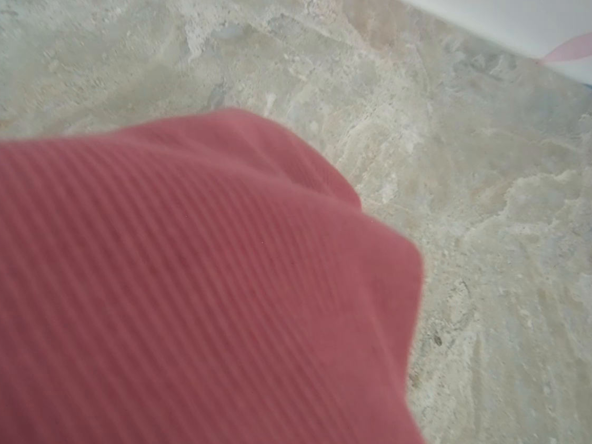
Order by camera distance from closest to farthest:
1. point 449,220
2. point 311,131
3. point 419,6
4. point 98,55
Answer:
1. point 98,55
2. point 311,131
3. point 449,220
4. point 419,6

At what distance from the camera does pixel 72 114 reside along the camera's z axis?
0.154m

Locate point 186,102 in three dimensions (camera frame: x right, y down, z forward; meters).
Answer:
(-0.060, -0.061, 0.185)

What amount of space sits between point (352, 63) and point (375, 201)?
0.092 metres

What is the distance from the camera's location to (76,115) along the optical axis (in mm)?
155

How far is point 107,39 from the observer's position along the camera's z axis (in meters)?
0.175

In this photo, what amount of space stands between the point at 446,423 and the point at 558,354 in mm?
95

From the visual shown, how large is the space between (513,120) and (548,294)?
121mm

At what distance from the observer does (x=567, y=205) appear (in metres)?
0.301

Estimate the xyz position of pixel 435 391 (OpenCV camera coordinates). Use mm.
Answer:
(69, 82, 203)

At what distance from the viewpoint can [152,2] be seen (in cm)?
19.5

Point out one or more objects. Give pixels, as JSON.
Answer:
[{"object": "cloth", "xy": [52, 326]}]

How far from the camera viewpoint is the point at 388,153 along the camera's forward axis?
0.789 feet

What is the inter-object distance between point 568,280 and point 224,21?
26.9 cm

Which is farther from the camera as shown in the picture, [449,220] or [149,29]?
[449,220]

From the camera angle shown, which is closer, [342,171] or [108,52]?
[108,52]

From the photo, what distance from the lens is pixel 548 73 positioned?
1.141 ft

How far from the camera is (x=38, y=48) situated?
0.155 m
